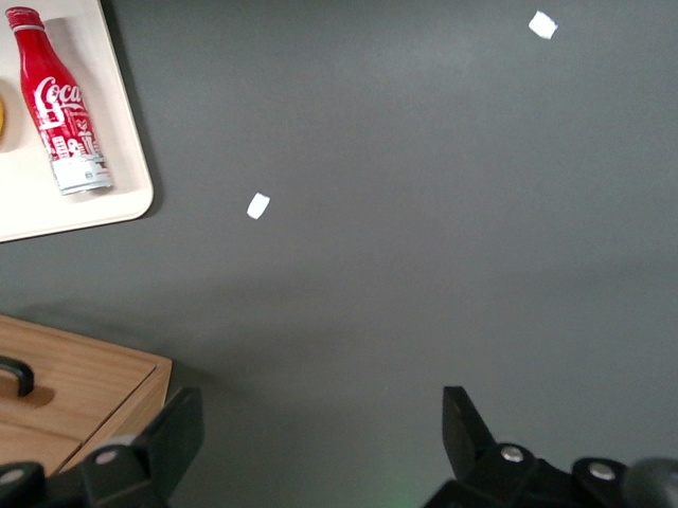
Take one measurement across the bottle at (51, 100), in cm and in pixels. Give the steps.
True size ≈ 5.3 cm
Endpoints: (29, 109), (79, 90)
Size in the image = √((79 - 29)² + (109 - 90)²) = 53 px
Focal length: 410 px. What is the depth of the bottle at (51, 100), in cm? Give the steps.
Depth = focal length × true size / size in the image = 410 × 5.3 / 53 = 41.0 cm
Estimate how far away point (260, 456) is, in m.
0.567
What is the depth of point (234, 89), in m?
0.455
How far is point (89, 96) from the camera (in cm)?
45.7
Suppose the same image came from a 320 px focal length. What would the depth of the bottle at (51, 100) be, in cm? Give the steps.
Depth = focal length × true size / size in the image = 320 × 5.3 / 53 = 32.0 cm
